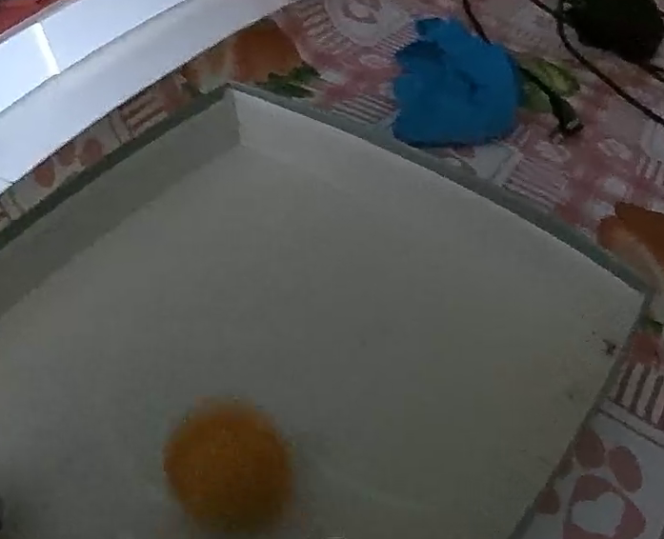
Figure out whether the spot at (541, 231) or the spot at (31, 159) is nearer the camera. The spot at (541, 231).
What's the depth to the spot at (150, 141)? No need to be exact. Roughly 246 mm from the viewpoint.
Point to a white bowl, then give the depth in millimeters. I can't tell, because I don't see any white bowl.
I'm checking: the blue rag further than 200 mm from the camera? Yes.
